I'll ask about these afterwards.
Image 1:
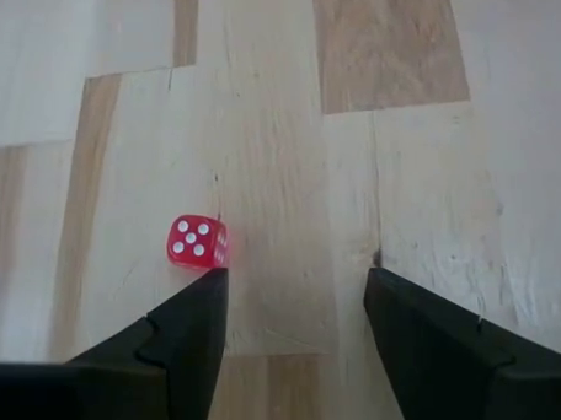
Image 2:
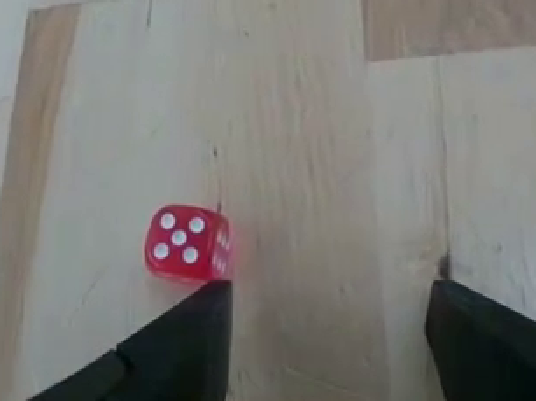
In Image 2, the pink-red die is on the left.
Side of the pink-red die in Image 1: left.
